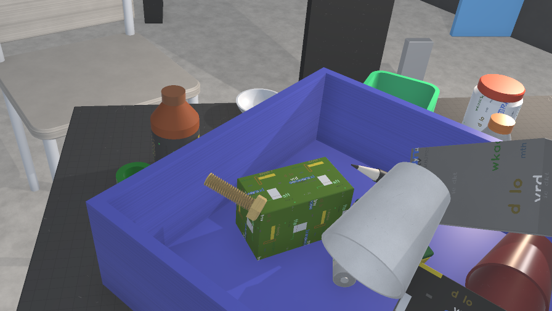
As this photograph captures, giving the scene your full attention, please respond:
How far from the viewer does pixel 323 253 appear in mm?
594

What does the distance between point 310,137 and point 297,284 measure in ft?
0.894

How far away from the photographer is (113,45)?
58.21 inches

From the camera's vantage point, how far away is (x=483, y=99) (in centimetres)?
77.9

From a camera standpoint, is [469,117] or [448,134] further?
[469,117]

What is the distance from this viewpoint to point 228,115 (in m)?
0.828

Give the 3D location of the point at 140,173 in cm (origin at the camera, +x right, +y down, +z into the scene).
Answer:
(-13.8, 1.8, 50.6)

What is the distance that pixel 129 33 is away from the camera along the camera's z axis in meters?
1.542

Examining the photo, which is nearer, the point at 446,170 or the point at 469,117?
the point at 446,170

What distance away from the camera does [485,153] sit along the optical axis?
0.500 metres

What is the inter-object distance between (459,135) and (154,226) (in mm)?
386

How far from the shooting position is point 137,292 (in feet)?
1.589

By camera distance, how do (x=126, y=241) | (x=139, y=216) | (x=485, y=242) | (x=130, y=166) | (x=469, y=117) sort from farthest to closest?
1. (x=469, y=117)
2. (x=130, y=166)
3. (x=485, y=242)
4. (x=139, y=216)
5. (x=126, y=241)

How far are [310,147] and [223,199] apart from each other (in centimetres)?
18.8

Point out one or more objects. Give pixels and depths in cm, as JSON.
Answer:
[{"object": "cup", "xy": [389, 229], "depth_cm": 42.4}, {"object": "box", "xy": [495, 184], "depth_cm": 48.4}, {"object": "jar", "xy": [493, 100], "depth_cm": 77.1}]

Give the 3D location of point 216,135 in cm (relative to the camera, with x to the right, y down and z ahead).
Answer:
(-6.8, -2.3, 57.0)

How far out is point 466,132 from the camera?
0.618 metres

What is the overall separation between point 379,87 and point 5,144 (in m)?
1.497
